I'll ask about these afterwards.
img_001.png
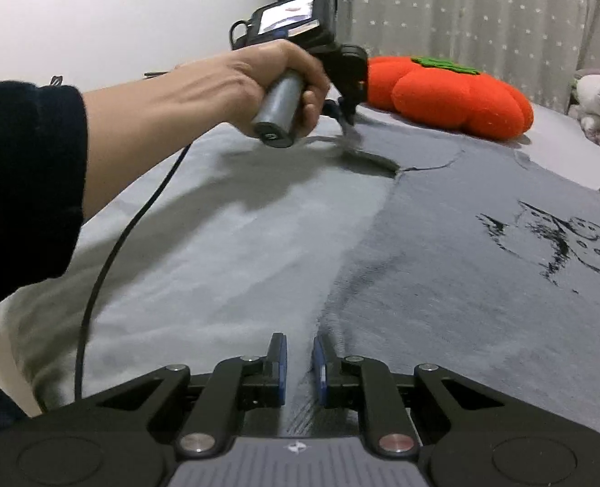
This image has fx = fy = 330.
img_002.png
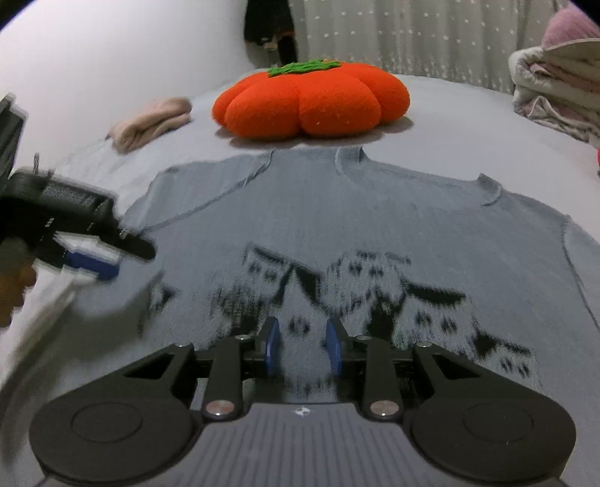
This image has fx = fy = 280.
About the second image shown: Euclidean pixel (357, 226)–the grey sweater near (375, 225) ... 16 mm.
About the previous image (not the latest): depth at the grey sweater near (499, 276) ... 211 mm.
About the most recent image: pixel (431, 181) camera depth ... 283 mm.
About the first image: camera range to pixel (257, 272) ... 213 mm.
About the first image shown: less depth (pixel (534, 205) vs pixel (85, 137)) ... Pixel (85, 137).
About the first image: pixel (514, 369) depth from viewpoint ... 147 mm.
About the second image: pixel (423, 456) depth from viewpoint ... 41 mm.
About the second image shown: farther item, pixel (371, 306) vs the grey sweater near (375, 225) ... The grey sweater near (375, 225).
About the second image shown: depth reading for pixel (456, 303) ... 159 mm.
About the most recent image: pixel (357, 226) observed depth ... 234 mm.
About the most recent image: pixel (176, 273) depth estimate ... 217 mm.
